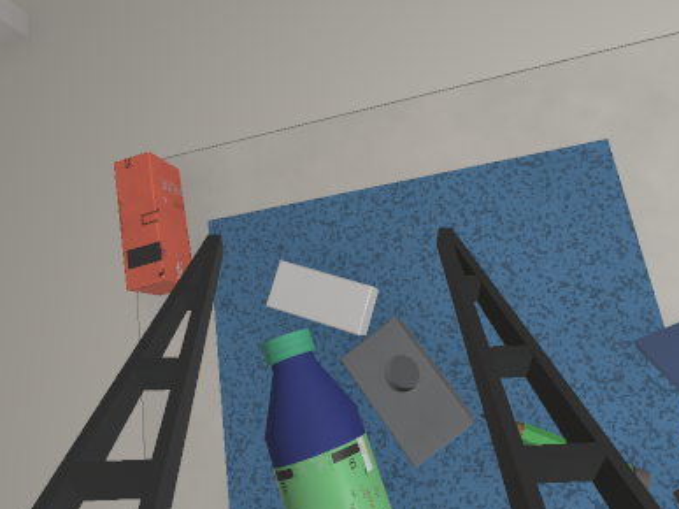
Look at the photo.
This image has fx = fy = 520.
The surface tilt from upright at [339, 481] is 62°.
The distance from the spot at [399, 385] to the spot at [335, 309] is 2 in.
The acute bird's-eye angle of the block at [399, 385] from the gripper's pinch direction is 56°.
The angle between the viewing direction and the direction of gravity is 16°.
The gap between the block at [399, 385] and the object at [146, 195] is 5 in.
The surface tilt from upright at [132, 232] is 90°.
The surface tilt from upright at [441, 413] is 90°.
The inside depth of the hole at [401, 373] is 1 in.
